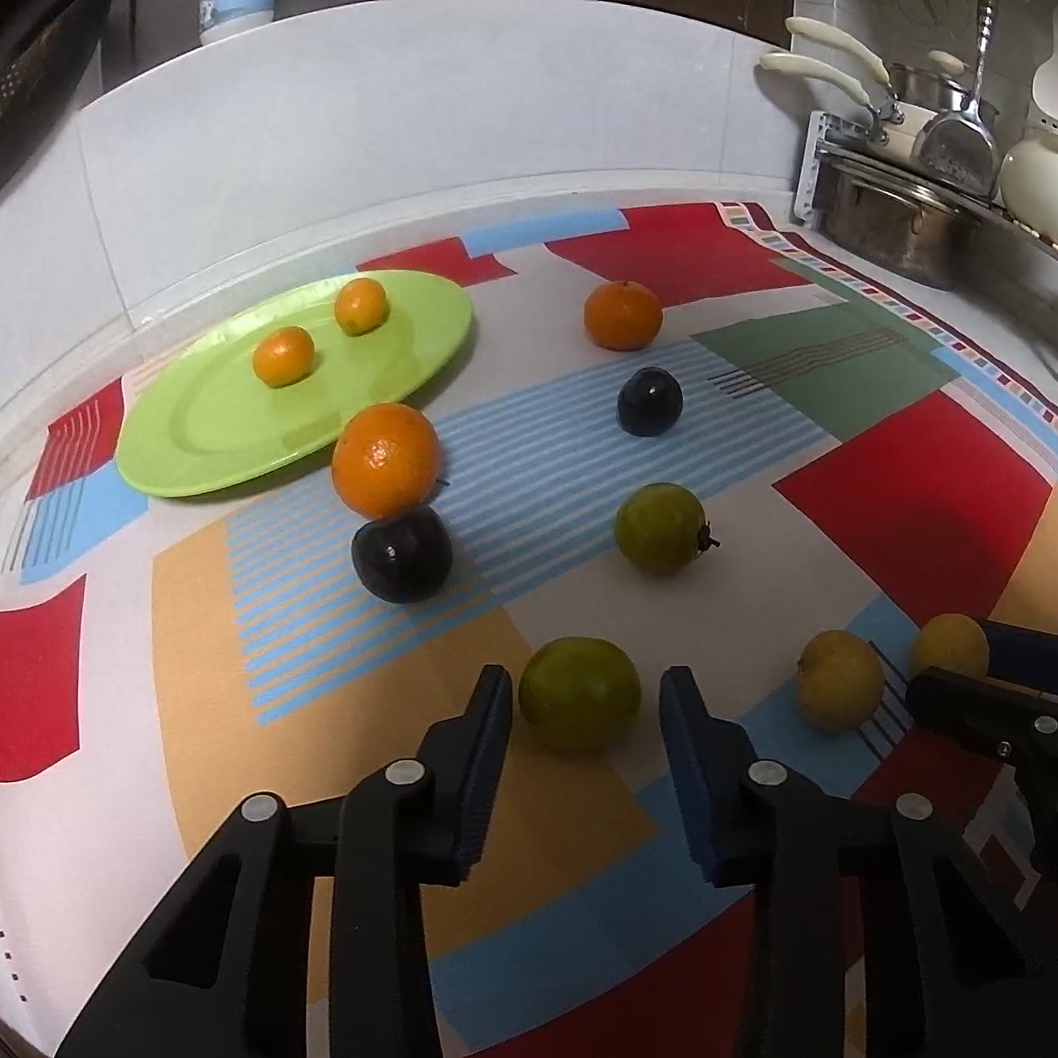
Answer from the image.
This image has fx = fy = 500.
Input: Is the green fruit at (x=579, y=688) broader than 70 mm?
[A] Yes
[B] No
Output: [B] No
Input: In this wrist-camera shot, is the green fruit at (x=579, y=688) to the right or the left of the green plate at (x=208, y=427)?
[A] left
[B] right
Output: [B] right
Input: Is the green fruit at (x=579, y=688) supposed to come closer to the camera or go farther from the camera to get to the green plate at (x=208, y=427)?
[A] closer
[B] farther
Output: [B] farther
